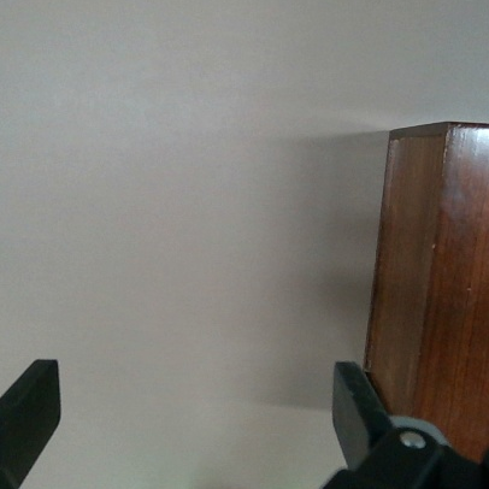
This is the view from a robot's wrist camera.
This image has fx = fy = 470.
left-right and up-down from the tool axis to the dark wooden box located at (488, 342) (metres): 0.256 right / 0.086 down
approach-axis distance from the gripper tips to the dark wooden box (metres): 0.264
